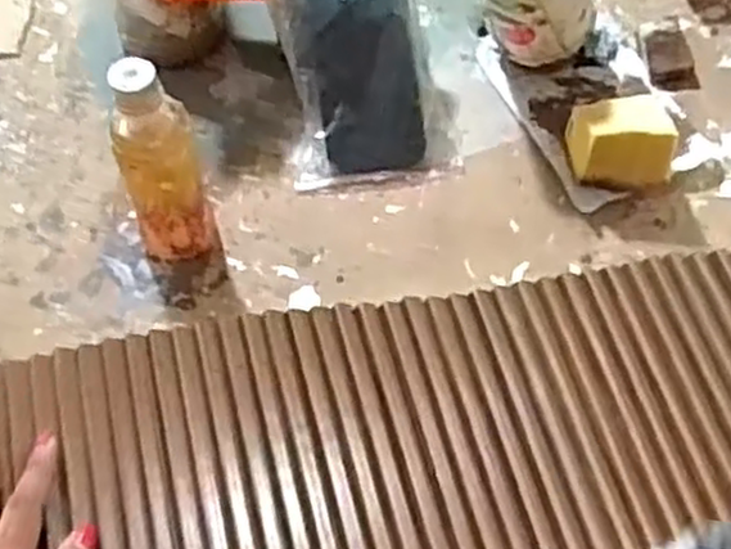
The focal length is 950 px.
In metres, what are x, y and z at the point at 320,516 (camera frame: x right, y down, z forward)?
(-0.025, 0.133, 0.516)

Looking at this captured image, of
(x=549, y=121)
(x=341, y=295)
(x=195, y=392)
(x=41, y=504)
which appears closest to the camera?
(x=41, y=504)

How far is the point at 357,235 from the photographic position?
2.440ft

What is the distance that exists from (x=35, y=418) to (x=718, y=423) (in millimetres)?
394

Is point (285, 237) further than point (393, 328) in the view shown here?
Yes

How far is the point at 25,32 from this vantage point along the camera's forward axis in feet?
2.852

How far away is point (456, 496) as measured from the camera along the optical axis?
51.9cm

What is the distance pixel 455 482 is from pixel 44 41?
574 mm

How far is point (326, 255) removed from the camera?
73.4cm

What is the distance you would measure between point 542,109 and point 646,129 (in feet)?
0.383

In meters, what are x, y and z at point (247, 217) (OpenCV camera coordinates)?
(-0.093, -0.044, 0.756)

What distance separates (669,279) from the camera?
598mm

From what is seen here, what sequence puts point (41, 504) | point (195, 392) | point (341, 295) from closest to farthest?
1. point (41, 504)
2. point (195, 392)
3. point (341, 295)

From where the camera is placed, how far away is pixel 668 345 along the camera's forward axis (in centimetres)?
57.3

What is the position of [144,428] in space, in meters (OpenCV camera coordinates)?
(-0.127, 0.089, 0.544)

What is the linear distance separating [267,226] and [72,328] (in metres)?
0.167

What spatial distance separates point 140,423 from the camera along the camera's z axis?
54.5 centimetres

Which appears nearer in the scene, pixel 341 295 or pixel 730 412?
pixel 730 412

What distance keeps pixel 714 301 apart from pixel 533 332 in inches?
4.60

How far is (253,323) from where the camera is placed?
584 millimetres

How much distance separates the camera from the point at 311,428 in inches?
21.44

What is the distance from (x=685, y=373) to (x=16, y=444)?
39.0 cm

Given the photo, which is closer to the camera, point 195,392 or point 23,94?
point 195,392
